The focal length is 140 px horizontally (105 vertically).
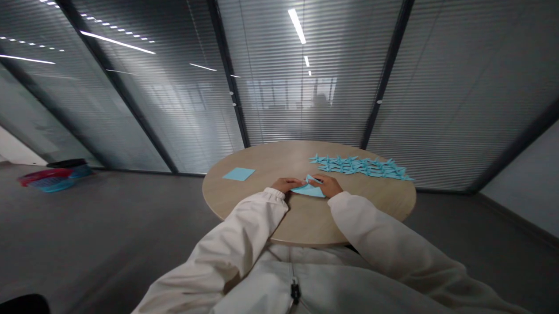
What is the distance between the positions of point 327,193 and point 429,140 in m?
1.295

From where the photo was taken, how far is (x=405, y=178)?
1.630 feet

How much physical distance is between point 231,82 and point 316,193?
1240 millimetres

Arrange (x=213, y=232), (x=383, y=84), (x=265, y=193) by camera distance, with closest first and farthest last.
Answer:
(x=213, y=232) → (x=265, y=193) → (x=383, y=84)

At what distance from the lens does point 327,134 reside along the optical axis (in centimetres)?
189.1

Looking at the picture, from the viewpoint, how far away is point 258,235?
30.9cm

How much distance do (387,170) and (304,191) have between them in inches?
15.79

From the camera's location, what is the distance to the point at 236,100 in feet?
3.972

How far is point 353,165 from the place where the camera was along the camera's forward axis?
61.5 centimetres

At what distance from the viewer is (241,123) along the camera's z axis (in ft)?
4.344

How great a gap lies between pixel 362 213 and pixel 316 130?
1.852 meters

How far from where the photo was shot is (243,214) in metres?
0.322

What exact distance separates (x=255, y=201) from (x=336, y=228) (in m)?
0.215

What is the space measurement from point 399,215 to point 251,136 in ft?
4.591

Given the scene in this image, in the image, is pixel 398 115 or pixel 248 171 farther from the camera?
pixel 398 115

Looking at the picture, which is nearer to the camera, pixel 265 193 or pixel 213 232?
pixel 213 232

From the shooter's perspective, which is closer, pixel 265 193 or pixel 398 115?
pixel 265 193

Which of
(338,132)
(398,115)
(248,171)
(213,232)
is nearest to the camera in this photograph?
(213,232)

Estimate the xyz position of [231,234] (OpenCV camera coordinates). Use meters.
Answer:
(-0.095, 0.203, 0.288)

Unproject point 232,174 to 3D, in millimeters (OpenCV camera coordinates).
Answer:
(-191, 97, 597)

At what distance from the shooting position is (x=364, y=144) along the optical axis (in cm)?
117.3

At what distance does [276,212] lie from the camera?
0.357 meters

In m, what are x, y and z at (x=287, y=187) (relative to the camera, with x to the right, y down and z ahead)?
(0.024, 0.116, 0.407)
